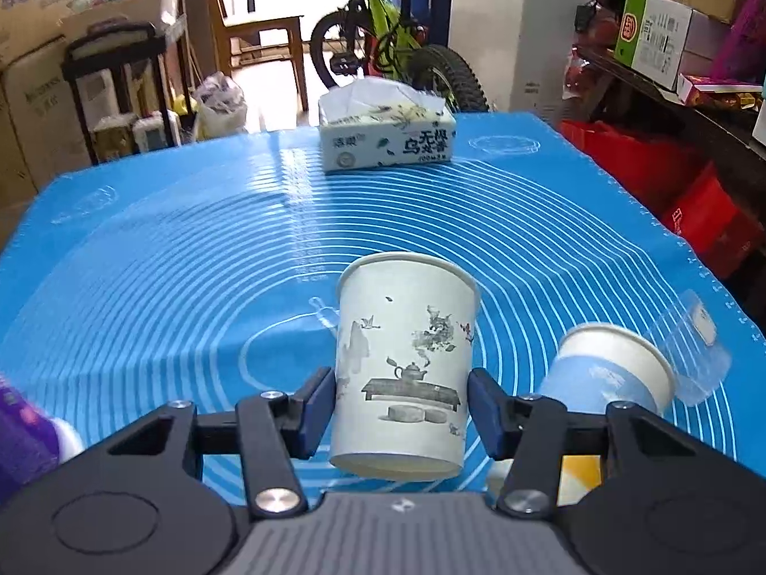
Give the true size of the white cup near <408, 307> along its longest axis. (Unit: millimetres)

About 85 mm

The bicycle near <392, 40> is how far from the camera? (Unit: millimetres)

About 931 mm

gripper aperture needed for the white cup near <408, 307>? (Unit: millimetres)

About 48 mm

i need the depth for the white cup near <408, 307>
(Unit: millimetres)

About 150 mm

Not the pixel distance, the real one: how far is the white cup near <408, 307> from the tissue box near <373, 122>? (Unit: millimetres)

About 284 mm

